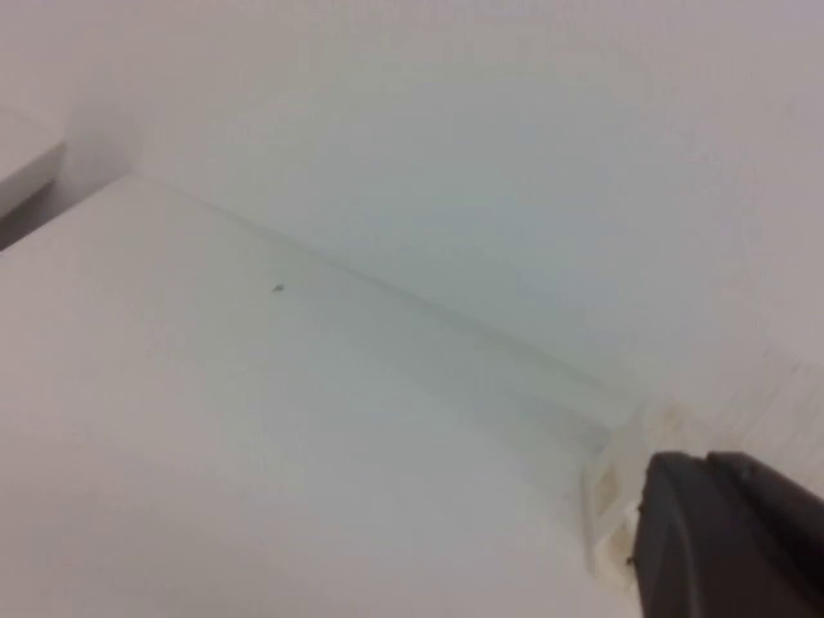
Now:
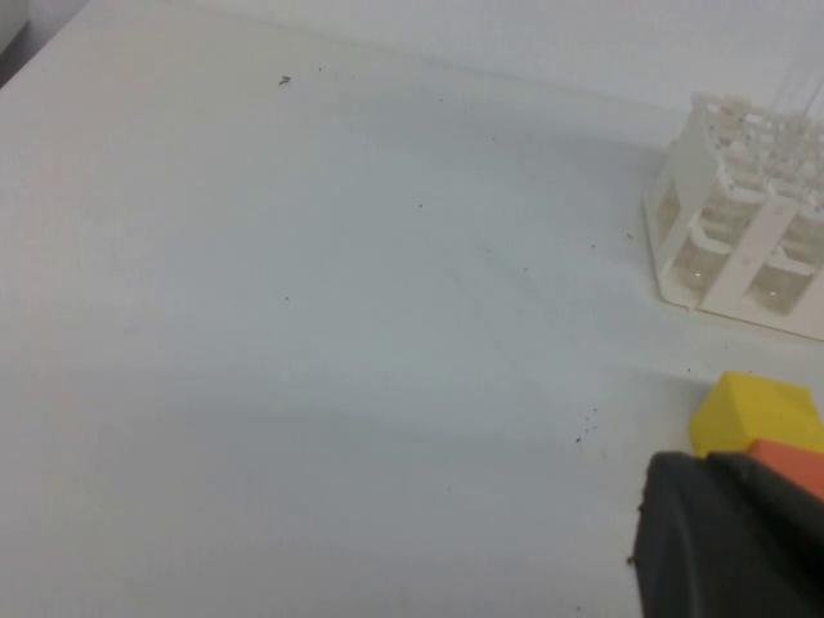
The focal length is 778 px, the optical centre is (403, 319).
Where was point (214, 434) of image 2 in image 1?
out of view
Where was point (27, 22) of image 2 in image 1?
[52, 181]
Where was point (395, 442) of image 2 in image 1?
out of view
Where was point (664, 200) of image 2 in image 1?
[604, 476]
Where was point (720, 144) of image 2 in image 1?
[659, 443]
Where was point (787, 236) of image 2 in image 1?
hidden
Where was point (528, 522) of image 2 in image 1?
out of view
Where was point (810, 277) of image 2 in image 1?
hidden
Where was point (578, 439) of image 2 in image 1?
out of view
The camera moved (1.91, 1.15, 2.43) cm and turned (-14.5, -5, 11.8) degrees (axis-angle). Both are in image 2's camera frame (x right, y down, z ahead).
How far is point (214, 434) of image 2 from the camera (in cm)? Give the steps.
Match in image 1: out of view, so can't triangulate
Estimated depth ≈ 26.2 cm
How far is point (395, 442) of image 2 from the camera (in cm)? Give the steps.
Match in image 1: out of view, so can't triangulate
Estimated depth ≈ 27.1 cm
